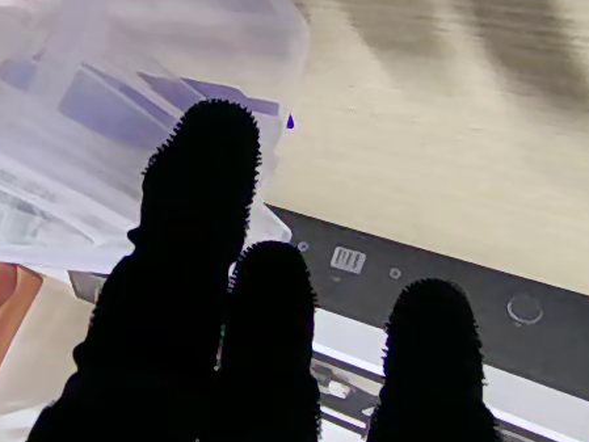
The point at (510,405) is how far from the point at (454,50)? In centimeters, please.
36.5 centimeters
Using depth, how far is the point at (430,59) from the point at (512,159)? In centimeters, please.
8.4 centimeters
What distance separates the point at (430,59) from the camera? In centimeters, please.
23.1 centimeters
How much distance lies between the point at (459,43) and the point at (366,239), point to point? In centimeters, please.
38.8 centimeters
